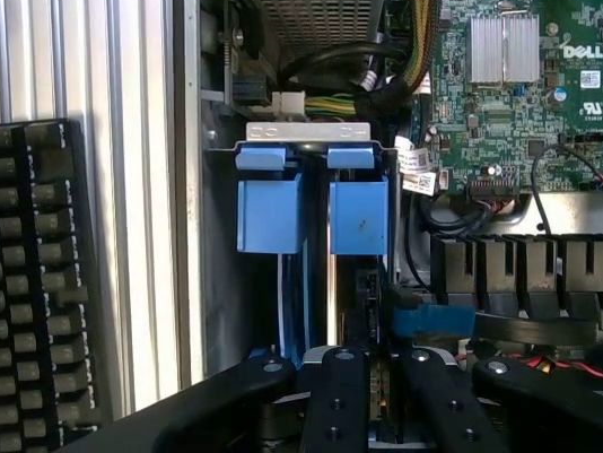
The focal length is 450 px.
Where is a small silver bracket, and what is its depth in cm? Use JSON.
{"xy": [308, 131], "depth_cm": 15.9}
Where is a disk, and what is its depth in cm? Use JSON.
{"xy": [359, 218], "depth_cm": 15.9}
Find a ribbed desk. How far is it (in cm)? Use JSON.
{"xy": [137, 137], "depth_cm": 32.4}
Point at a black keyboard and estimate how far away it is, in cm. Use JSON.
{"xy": [29, 284], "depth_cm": 29.1}
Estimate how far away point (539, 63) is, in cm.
28.2
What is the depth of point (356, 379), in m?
0.095
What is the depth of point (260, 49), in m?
0.193
